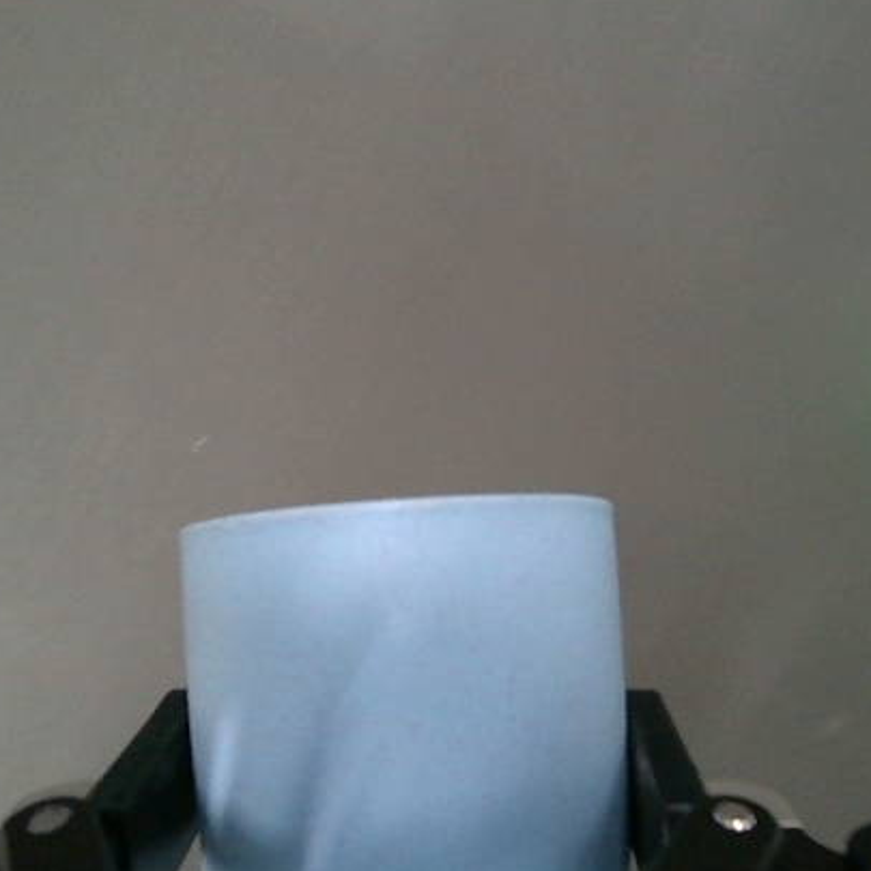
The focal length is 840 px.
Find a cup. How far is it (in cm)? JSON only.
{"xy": [407, 661], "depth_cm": 11.2}
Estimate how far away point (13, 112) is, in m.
0.494
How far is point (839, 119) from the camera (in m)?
0.522
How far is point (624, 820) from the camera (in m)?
0.128
